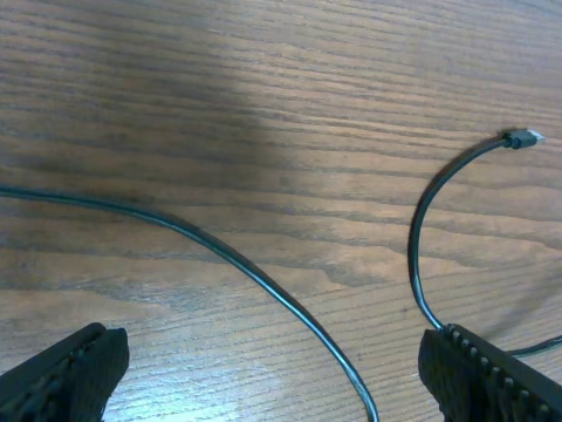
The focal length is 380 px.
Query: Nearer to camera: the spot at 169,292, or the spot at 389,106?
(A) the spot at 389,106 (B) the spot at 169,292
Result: B
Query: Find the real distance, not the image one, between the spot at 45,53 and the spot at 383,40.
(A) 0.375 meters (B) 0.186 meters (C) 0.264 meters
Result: B
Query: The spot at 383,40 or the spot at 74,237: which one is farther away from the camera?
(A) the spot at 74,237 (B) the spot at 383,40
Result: B
